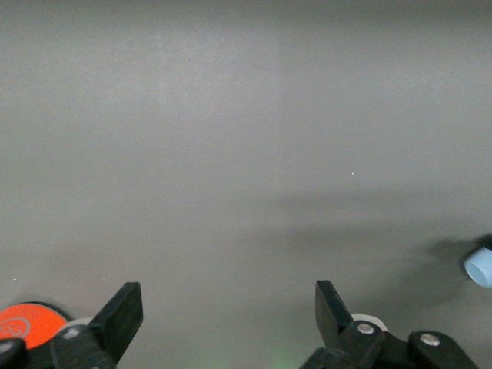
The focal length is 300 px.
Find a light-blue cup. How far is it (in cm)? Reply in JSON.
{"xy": [479, 263], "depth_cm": 56.9}
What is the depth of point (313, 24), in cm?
51.2
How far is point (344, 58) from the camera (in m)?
0.524
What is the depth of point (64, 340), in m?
0.102
